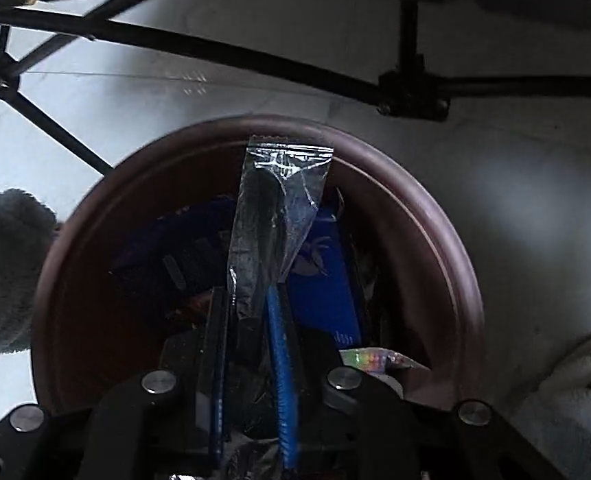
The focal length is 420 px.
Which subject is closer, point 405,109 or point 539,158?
point 405,109

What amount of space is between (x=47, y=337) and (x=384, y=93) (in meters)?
0.265

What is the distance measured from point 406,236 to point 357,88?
10.0cm

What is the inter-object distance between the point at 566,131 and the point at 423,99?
0.447 meters

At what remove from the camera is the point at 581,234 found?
0.502 meters

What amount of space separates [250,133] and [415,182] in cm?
9.7

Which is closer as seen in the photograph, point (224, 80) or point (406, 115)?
point (406, 115)

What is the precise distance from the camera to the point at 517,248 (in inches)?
20.44

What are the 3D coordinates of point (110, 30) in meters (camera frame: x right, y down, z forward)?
(-0.114, -0.131, 0.223)

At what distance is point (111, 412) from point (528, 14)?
110 millimetres

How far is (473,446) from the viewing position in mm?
65

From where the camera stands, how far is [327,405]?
0.265 ft

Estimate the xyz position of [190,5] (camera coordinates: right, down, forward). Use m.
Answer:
(-0.191, -0.441, 0.690)

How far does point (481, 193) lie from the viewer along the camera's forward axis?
0.543 meters

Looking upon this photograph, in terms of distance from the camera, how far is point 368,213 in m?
0.256

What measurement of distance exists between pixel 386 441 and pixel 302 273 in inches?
7.76

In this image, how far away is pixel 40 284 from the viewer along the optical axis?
0.230 m

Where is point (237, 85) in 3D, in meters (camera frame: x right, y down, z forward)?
(-0.090, -0.247, 0.642)

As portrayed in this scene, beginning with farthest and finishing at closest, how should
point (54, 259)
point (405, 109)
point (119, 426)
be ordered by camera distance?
point (405, 109)
point (54, 259)
point (119, 426)

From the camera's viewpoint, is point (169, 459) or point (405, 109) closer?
point (169, 459)

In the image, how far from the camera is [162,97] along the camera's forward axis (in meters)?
0.661

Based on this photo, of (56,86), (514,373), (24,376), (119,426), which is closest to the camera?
(119,426)

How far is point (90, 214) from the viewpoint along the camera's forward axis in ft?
0.794
